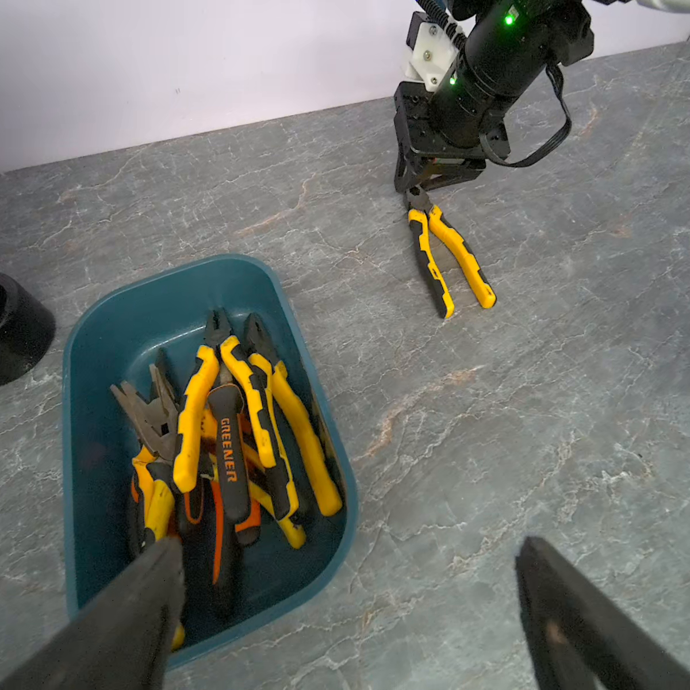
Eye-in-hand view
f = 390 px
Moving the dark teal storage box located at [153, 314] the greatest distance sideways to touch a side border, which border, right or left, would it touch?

right

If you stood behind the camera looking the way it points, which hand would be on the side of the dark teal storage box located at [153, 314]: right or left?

left

